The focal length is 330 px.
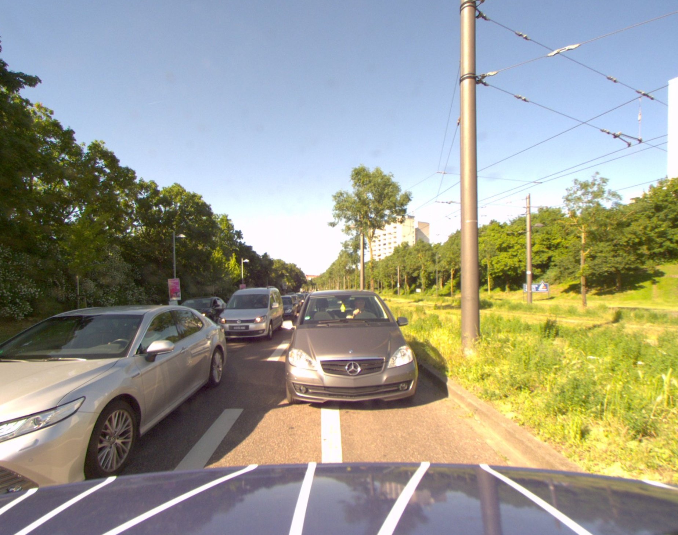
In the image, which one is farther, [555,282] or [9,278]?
[555,282]

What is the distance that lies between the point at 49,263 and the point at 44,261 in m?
2.63

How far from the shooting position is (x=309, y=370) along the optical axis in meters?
4.16

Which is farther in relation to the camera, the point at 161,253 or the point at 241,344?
the point at 161,253

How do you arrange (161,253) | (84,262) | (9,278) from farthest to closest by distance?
1. (161,253)
2. (84,262)
3. (9,278)

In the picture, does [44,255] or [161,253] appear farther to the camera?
[161,253]

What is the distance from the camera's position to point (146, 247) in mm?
29761

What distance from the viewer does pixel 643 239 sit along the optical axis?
1399 inches

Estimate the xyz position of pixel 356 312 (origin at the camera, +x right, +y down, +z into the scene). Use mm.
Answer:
(286, 815, 5952)

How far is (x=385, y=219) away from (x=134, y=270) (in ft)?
69.3

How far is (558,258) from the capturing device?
47318 millimetres

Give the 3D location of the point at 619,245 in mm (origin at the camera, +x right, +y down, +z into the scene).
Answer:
(27802, -2017, 36177)

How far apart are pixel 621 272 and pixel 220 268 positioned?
155 ft

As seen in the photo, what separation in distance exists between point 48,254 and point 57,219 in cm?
225

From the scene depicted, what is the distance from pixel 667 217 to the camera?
39.0 metres

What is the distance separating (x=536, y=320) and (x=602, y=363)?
10342 mm

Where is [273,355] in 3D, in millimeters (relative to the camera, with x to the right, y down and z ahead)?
(-1827, 2376, 8777)

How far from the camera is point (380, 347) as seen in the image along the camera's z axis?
4445 millimetres

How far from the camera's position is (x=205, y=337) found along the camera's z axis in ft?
17.6

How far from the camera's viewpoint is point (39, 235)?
20.6 metres

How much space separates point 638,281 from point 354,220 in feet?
115

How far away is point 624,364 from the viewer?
565 cm

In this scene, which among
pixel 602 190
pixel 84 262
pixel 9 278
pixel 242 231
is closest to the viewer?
pixel 9 278
